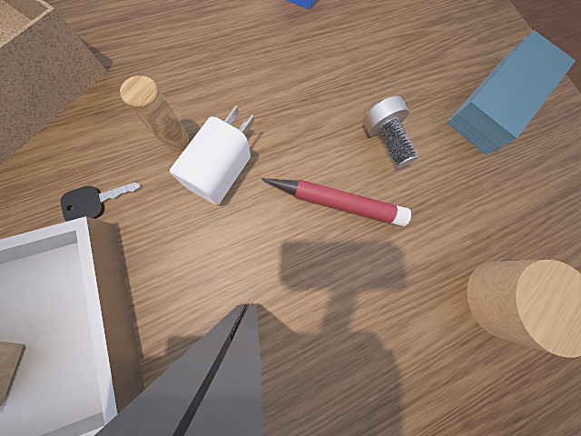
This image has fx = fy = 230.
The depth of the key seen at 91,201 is 0.155 m.
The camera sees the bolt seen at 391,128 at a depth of 0.165 m.
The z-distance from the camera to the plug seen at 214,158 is 0.135 m.
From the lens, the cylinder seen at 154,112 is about 0.130 m away.
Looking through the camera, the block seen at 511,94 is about 0.175 m away.
